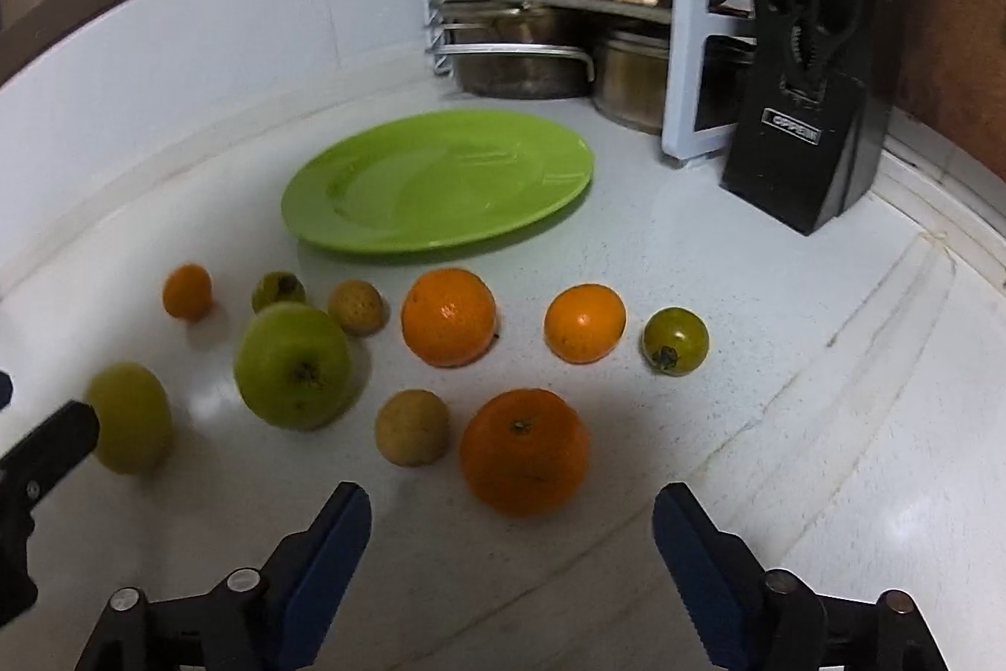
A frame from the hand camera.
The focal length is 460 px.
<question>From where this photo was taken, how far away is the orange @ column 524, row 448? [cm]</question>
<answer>13.3 centimeters</answer>
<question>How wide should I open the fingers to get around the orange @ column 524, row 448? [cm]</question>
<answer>3.9 centimeters</answer>
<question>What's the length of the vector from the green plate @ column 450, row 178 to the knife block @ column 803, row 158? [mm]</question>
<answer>245 millimeters</answer>
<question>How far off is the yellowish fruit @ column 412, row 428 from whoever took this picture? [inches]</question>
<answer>6.0 inches</answer>
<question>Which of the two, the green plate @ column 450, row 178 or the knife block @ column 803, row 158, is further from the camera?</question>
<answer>the green plate</answer>
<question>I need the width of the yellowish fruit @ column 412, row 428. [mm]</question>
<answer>26 millimeters</answer>
